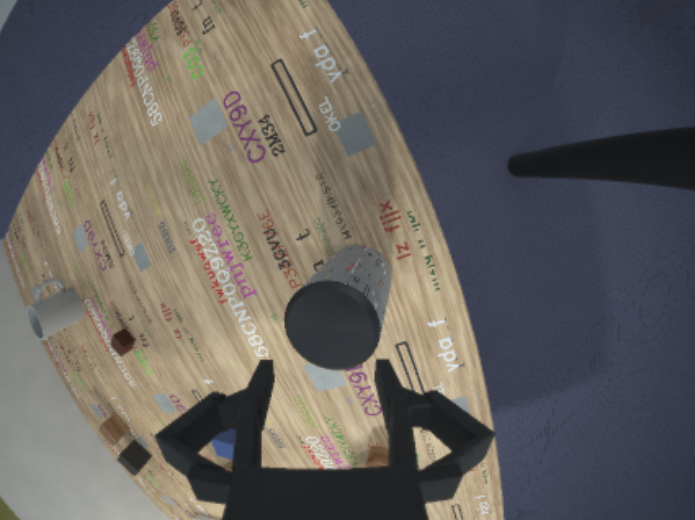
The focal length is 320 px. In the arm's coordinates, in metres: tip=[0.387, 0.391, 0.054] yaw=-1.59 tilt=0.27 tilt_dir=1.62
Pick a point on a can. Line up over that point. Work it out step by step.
Can: pixel (340, 309)
Spot straight below the gripper: (342, 332)
Offset right in the picture ≈ -0.001 m
Offset up in the picture ≈ 0.016 m
Picture right, in the arm's axes = (cos(yaw), sin(yaw)) = (cos(-1.59), sin(-1.59)) = (-0.019, -1.000)
Picture up, in the arm's axes = (-sin(yaw), cos(yaw)) = (1.000, -0.019)
Move = offset right × picture right + offset up × picture up = -0.001 × (-0.019, -1.000) + 0.016 × (1.000, -0.019) = (0.016, 0.001) m
Target = tip + move = (0.387, 0.391) + (0.016, 0.001) = (0.403, 0.392) m
Distance to move = √(0.016² + 0.001²) = 0.016 m
Lined up before the move (within 0.02 m)? 0.016 < 0.02, so yes
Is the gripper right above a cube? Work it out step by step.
Cube: pixel (224, 443)
Spot straight below the gripper: (342, 332)
Offset right in the picture ≈ -0.186 m
Offset up in the picture ≈ -0.258 m
Picture right, in the arm's axes = (cos(yaw), sin(yaw)) = (cos(-1.59), sin(-1.59)) = (-0.019, -1.000)
Picture up, in the arm's axes = (-sin(yaw), cos(yaw)) = (1.000, -0.019)
Move = offset right × picture right + offset up × picture up = -0.186 × (-0.019, -1.000) + (-0.258) × (1.000, -0.019) = (-0.254, 0.191) m
Target = tip + move = (0.387, 0.391) + (-0.254, 0.191) = (0.133, 0.582) m
Distance to move = √((-0.254)² + 0.191²) = 0.318 m
Lined up (within 0.02 m)? 0.318 ≥ 0.02, so no
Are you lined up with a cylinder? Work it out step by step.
Cylinder: pixel (376, 457)
Spot straight below the gripper: (342, 332)
Offset right in the picture ≈ 0.030 m
Offset up in the picture ≈ -0.233 m
Picture right, in the arm's axes = (cos(yaw), sin(yaw)) = (cos(-1.59), sin(-1.59)) = (-0.019, -1.000)
Picture up, in the arm's axes = (-sin(yaw), cos(yaw)) = (1.000, -0.019)
Move = offset right × picture right + offset up × picture up = 0.030 × (-0.019, -1.000) + (-0.233) × (1.000, -0.019) = (-0.234, -0.026) m
Target = tip + move = (0.387, 0.391) + (-0.234, -0.026) = (0.153, 0.365) m
Distance to move = √((-0.234)² + (-0.026)²) = 0.235 m
Lined up (within 0.02 m)? 0.235 ≥ 0.02, so no
